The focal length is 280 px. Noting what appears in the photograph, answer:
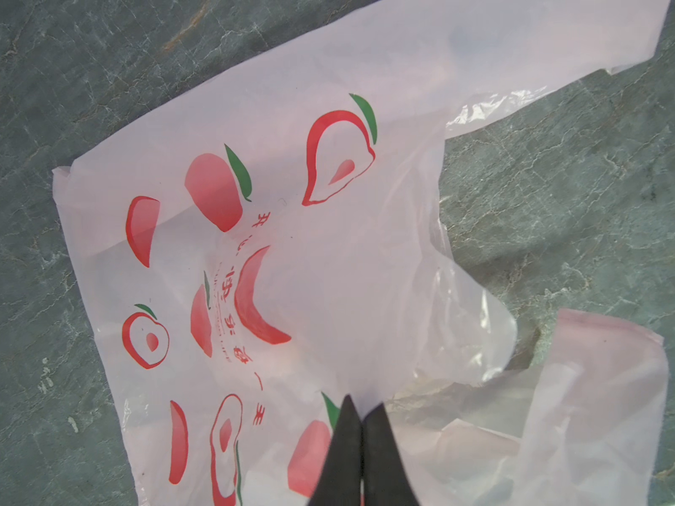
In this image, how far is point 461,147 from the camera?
0.234 metres

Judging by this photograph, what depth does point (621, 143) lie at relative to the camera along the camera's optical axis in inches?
8.46

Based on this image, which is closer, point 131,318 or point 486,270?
point 486,270

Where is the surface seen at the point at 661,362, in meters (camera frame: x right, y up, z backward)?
(0.270, -0.085, -0.220)

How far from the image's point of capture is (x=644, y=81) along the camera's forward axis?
0.209 metres

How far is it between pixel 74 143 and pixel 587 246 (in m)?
0.475

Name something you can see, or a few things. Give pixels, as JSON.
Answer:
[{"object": "plastic bag", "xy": [341, 210]}]

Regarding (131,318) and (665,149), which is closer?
(665,149)

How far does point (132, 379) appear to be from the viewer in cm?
29.9

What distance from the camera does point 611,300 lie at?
22.4cm

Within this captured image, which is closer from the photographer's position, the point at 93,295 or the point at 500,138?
the point at 500,138

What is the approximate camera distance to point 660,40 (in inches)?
8.09

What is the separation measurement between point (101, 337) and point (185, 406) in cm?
10.6

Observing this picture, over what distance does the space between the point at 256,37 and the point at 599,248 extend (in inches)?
13.39

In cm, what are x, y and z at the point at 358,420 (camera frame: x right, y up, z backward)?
(0.7, -4.6, -8.4)

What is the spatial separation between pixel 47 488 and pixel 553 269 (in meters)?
0.544

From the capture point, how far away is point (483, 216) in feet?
0.772

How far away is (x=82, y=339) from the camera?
302mm
